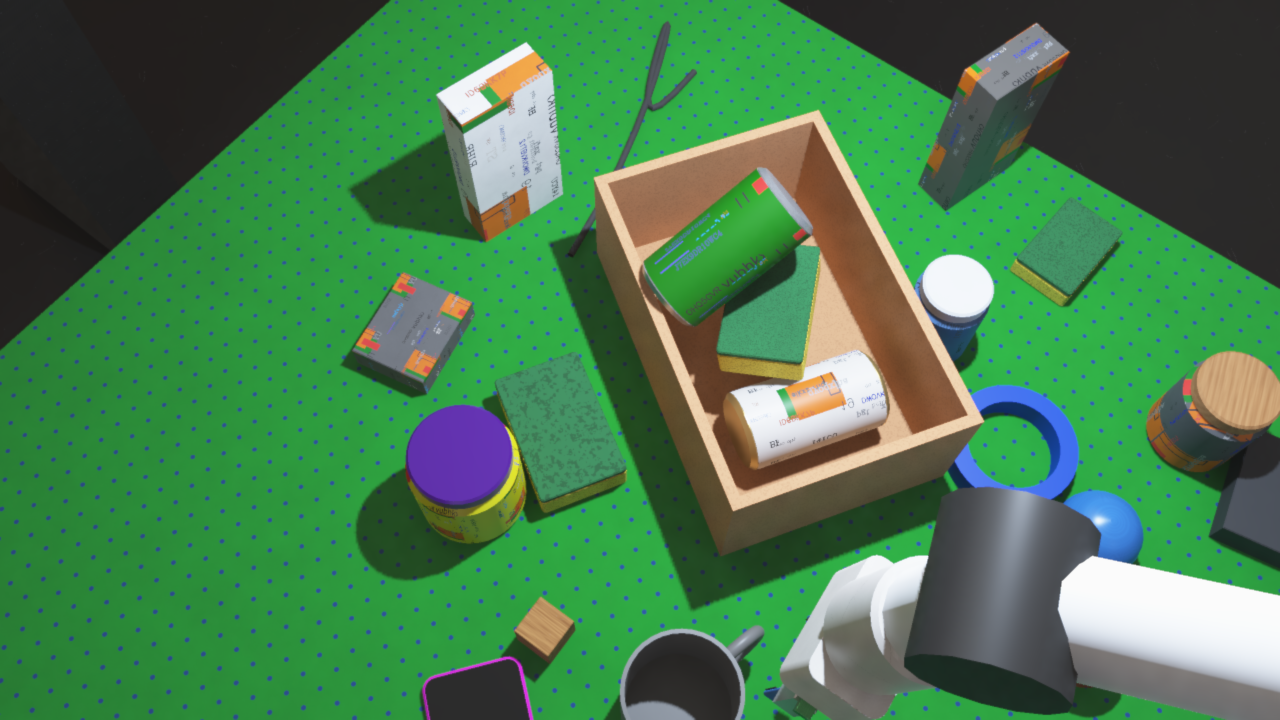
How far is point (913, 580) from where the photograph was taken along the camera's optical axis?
0.558 m

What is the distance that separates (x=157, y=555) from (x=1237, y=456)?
0.886 meters

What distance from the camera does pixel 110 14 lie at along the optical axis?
228.6cm

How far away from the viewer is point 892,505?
0.943 m

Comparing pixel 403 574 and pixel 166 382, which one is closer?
pixel 403 574

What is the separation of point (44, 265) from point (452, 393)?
4.611ft

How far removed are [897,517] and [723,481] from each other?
0.194m

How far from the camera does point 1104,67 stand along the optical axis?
7.409ft

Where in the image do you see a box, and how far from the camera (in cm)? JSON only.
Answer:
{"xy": [503, 140], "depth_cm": 93.8}

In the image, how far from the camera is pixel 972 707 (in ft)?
2.873

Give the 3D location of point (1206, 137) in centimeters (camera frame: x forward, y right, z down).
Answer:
(219.0, 108.1, -42.5)

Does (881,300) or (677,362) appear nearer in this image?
(677,362)

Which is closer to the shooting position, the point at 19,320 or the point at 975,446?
the point at 975,446

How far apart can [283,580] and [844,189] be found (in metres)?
0.551

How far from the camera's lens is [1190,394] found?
35.48 inches

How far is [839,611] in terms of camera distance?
0.628 metres

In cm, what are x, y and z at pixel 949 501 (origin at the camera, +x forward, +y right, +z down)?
(53.2, 14.3, 6.6)

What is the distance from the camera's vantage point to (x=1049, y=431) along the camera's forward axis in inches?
37.69
